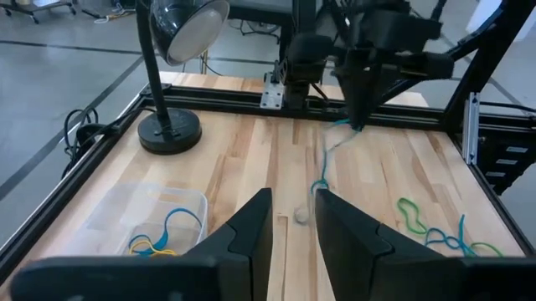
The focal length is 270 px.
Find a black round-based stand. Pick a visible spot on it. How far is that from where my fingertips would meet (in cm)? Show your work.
Where the fingertips would meet: pixel (295, 200), depth ≈ 11.0 cm
Black round-based stand: pixel (170, 140), depth ≈ 52.7 cm
Ahead = object depth - fingertip depth = 52.7 - 11.0 = 41.7 cm
Right of the fingertips ≈ -20.4 cm
Down from the fingertips ≈ -4.3 cm
Distance = sqrt(ahead^2 + right^2 + down^2) = sqrt(41.7^2 + (-20.4)^2 + (-4.3)^2) = 46.6 cm
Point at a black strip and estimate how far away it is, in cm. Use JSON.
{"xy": [21, 174], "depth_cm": 160.3}
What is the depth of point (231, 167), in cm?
51.6
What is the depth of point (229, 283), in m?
0.04
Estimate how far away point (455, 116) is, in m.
0.60
